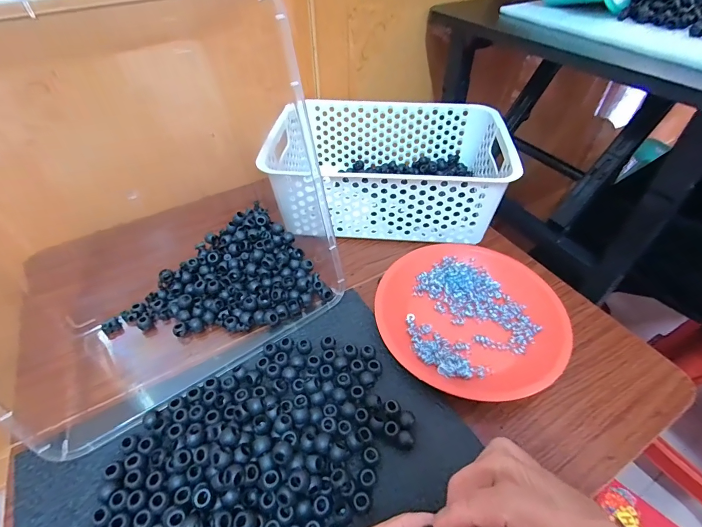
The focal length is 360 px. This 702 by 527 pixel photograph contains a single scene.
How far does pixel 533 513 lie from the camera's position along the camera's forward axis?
180 mm

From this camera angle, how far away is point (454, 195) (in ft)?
1.38

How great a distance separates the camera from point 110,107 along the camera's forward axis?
1.464ft

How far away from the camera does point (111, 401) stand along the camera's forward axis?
34.2cm

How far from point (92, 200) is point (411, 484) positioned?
53.6cm

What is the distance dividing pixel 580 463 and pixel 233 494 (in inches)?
11.27

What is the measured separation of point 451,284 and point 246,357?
244mm

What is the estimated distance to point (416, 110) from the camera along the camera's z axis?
1.775 feet

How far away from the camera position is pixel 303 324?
0.39 metres

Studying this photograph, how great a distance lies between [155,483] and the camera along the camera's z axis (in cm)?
28.2

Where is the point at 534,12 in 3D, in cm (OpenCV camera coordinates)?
(25.5, -34.9, 49.8)

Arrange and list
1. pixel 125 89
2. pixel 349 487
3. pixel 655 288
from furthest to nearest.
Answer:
1. pixel 655 288
2. pixel 125 89
3. pixel 349 487

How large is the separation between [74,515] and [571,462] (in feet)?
1.32

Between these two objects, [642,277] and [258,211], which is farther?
[642,277]

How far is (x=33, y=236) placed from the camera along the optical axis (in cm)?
47.7

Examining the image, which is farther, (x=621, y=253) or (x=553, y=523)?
(x=621, y=253)

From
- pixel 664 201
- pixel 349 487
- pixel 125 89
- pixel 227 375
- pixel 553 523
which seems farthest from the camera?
pixel 125 89

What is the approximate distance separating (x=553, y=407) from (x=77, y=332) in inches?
19.63

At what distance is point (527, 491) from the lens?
0.635 feet

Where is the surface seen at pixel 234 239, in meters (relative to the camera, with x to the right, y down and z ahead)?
(-0.139, -0.028, 0.426)

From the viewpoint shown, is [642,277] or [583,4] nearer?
[583,4]

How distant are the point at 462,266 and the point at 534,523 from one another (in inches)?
11.38

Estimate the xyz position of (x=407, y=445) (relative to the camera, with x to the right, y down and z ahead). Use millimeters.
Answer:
(47, 152, 300)
